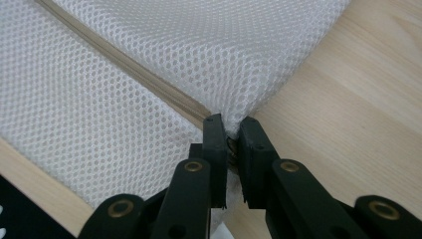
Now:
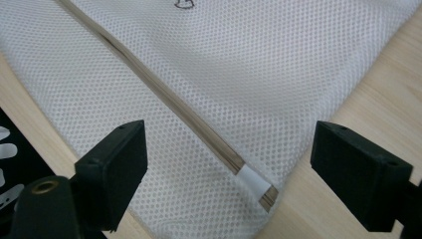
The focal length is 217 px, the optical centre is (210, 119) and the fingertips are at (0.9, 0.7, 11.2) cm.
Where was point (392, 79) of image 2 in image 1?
[376, 9]
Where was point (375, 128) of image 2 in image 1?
[357, 69]
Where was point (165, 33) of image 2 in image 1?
out of view
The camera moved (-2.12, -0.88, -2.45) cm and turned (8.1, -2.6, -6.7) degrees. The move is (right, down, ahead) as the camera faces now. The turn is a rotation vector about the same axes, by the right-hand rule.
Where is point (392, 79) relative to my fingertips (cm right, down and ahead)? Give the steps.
Match in image 1: (376, 9)
Lens distortion: small
Without the rotation = (376, 9) rotated by (-8.1, 2.6, 6.7) degrees = (393, 62)
Disparity in y = 62 - 79 = -17 px
Pixels from centre = 62 - 119 = -57 px
Depth = (focal length * move down - pixels from centre * move ahead) / disparity = (217 * (-0.88) - (-57) * (-2.45)) / (-17) = (-190.96 - 139.65) / (-17) = -330.61 / (-17) = 19.4 cm
Right of the camera = (x - centre x) * depth / focal length = (392 - 210) * 19.4 / 217 = 16.3 cm
Down from the camera = (y - centre y) * depth / focal length = (79 - 119) * 19.4 / 217 = -3.6 cm
From the fingertips = (right, down, depth) - fingertips = (16.3, -3.6, 19.4) - (0.9, 0.7, 11.2) = (15.4, -4.3, 8.2) cm
Is that point where the fingertips would close? no
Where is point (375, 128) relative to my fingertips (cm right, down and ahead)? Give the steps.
Match in image 1: (357, 69)
Lens distortion: small, but the point shifts too little to triangulate reliably
Depth ~ 17.9 cm
Right of the camera ~ 13.8 cm
Down from the camera ~ 0.8 cm
From the fingertips = (right, down, depth) - fingertips = (13.8, 0.8, 17.9) - (0.9, 0.7, 11.2) = (12.9, 0.1, 6.7) cm
Is that point where the fingertips would close? no
